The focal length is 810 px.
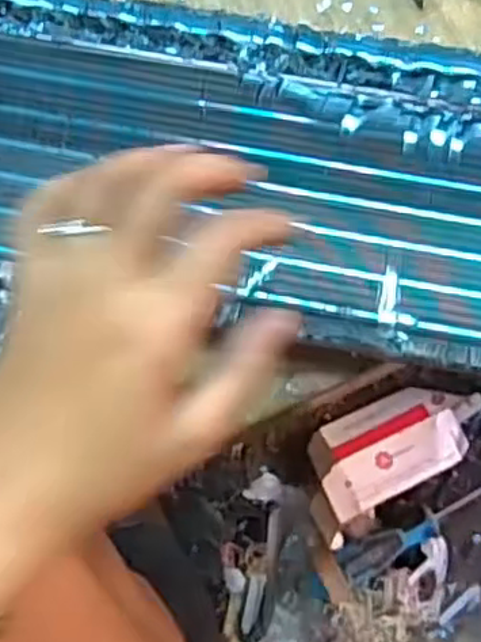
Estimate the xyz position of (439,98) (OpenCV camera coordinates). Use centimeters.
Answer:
(10.3, -11.5, 40.1)

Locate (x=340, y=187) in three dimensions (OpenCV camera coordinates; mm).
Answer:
(53, -71, 420)

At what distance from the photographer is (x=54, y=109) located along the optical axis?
1.430ft

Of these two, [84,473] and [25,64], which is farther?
[25,64]

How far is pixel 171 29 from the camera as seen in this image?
418mm

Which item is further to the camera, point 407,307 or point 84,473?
point 407,307

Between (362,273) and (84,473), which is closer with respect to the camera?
(84,473)

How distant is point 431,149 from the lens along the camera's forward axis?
0.408 meters

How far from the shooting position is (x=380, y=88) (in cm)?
40.6

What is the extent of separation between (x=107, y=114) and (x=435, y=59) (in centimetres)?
17.8

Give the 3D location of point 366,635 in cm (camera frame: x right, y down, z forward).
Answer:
(10.0, 23.7, 67.4)

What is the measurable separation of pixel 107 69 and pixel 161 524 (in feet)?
1.266

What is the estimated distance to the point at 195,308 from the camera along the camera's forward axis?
281 mm

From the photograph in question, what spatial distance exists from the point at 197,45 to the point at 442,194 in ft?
0.501

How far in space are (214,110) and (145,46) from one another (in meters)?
0.051

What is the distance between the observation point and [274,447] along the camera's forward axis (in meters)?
0.757

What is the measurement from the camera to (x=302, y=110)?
415mm

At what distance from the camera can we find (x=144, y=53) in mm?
422

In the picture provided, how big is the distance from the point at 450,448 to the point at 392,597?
12.5 centimetres

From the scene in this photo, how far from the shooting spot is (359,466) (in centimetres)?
69.8

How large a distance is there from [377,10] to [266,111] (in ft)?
0.363
